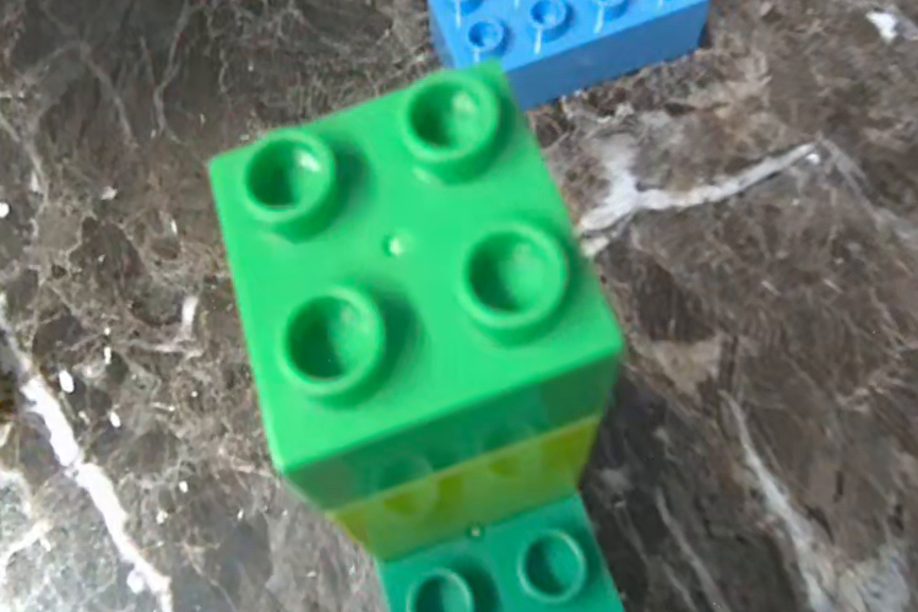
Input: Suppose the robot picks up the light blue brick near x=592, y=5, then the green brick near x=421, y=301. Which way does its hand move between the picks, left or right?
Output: Left
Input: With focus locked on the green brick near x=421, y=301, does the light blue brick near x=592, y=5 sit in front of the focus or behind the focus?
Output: Behind the focus
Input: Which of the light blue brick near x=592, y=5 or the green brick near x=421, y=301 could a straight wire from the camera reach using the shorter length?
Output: The green brick
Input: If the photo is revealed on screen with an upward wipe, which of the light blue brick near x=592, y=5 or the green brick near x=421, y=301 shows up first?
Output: The green brick
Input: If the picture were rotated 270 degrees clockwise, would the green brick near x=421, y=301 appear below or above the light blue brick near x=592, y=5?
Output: Below
